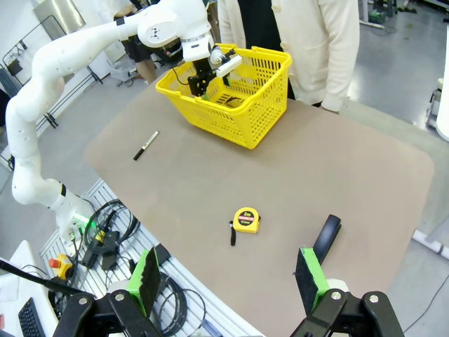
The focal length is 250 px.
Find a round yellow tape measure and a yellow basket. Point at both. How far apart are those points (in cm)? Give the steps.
Round yellow tape measure: at (247, 217), depth ≈ 58.4 cm
Yellow basket: at (240, 111), depth ≈ 55.0 cm
Offset across the image ≈ 23.9 cm
Depth offset = 58.4 - 55.0 = 3.4 cm
Distance = √(offset across the image² + depth offset²) = √(23.9² + 3.4²) = 24.1 cm
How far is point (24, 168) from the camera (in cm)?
67.3
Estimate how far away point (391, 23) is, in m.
2.425
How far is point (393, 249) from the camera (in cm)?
45.0
